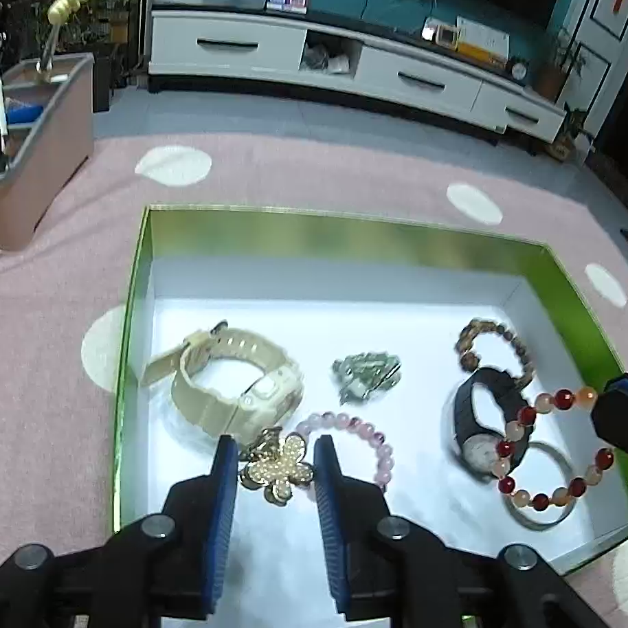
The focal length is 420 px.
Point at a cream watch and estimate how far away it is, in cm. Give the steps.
Position in the image: (275, 395)
Edge pixels: (183, 342), (279, 421)
Span in the image = √((279 − 183)² + (421 − 342)²) = 124 px
Actual span ≈ 5.9 cm
Distance from the camera = focal length × actual span / span in the image = 420 × 5.9 / 124 = 20.0 cm
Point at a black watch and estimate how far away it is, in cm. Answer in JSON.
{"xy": [473, 442], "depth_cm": 21.1}
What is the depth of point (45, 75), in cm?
26.2
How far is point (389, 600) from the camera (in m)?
0.065
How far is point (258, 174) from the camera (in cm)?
36.9
